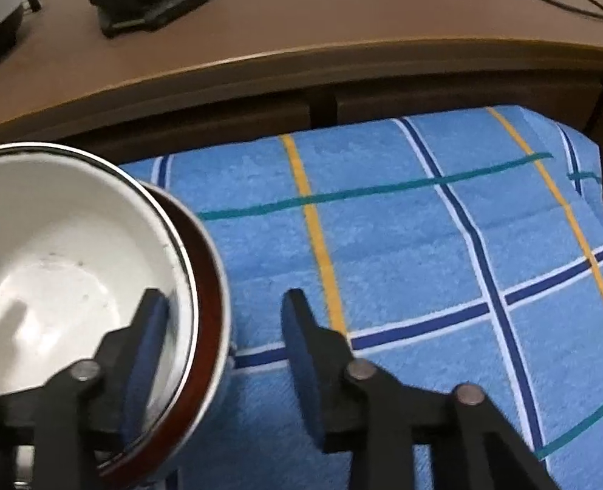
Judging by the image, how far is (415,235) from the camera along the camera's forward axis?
186mm

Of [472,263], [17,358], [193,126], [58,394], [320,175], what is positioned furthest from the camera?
[193,126]

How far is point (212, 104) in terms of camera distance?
231 millimetres

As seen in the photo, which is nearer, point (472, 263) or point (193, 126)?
point (472, 263)

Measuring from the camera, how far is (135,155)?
0.786 ft

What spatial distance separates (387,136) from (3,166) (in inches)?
8.29

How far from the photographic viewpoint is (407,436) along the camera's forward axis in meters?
0.07

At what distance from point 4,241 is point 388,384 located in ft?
0.48

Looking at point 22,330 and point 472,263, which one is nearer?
point 22,330

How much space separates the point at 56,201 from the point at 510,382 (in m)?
0.21

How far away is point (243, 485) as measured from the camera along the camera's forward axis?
126 millimetres

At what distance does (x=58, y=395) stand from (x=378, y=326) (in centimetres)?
13.1

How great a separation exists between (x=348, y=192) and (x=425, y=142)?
0.228 ft

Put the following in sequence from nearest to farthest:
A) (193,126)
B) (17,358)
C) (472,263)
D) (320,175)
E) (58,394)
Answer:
1. (58,394)
2. (17,358)
3. (472,263)
4. (320,175)
5. (193,126)

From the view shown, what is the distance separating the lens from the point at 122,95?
20.1 cm

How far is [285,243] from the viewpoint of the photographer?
0.18m

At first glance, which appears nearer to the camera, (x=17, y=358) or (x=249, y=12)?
(x=17, y=358)

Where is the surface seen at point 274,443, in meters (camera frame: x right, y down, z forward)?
(-0.007, 0.081, 0.136)

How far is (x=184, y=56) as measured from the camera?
210mm

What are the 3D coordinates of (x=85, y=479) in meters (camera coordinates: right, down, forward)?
(-0.035, 0.044, 0.049)

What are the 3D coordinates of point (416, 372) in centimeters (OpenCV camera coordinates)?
(5.2, 5.6, 15.2)

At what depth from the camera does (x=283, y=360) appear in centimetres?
15.4

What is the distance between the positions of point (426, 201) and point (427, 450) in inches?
4.99
